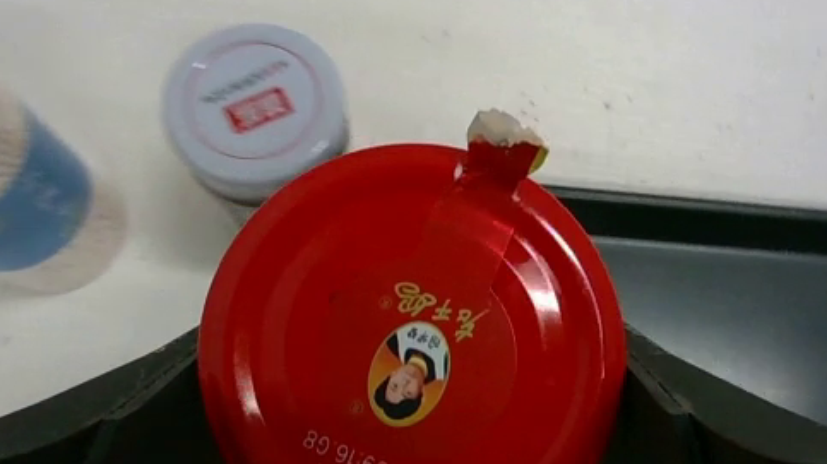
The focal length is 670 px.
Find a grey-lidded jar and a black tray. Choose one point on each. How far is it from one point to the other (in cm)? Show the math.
Grey-lidded jar: pixel (255, 107), depth ≈ 22.5 cm
Black tray: pixel (812, 321), depth ≈ 32.1 cm
Offset across the image ≈ 25.7 cm
Depth offset = 32.1 - 22.5 = 9.6 cm
Straight-line distance = sqrt(offset across the image^2 + depth offset^2) = sqrt(25.7^2 + 9.6^2) = 27.4 cm
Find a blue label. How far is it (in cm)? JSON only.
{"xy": [35, 208], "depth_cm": 23.2}
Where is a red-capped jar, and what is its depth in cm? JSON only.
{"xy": [413, 355], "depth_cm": 10.0}
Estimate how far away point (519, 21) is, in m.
0.356
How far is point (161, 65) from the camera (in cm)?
33.1
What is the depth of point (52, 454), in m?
0.070
